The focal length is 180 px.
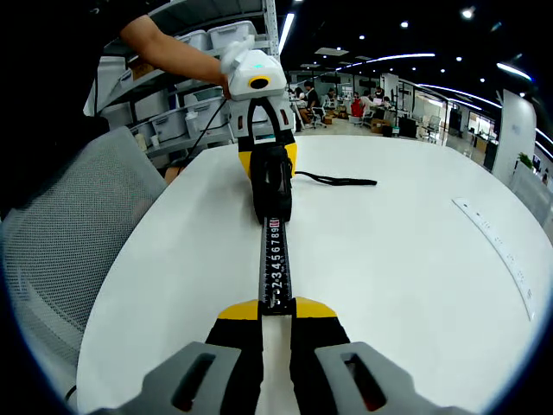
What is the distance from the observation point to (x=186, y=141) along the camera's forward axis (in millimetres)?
1000

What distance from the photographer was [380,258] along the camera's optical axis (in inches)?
6.56

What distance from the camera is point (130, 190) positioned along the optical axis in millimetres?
264

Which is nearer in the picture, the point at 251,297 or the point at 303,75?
the point at 251,297

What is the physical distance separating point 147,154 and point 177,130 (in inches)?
12.05

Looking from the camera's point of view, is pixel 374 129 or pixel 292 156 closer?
pixel 292 156

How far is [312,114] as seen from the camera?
399.2 centimetres

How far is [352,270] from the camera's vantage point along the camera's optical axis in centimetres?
16.0

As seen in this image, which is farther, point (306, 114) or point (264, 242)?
point (306, 114)

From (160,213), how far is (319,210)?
0.854ft

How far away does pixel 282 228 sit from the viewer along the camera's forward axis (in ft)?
0.637

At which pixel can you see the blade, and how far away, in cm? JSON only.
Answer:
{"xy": [275, 260], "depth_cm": 16.1}

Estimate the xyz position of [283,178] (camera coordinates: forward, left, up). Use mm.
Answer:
(201, -4, 41)

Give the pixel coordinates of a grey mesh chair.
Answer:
[60, 260]

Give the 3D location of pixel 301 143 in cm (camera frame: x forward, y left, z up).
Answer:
(50.8, -6.2, 21.2)

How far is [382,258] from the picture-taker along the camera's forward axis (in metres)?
0.166

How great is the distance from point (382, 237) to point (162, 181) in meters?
0.443

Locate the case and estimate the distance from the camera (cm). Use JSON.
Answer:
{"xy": [272, 185], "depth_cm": 20.0}

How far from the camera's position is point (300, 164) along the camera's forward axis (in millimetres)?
372

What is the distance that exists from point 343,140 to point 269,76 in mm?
419
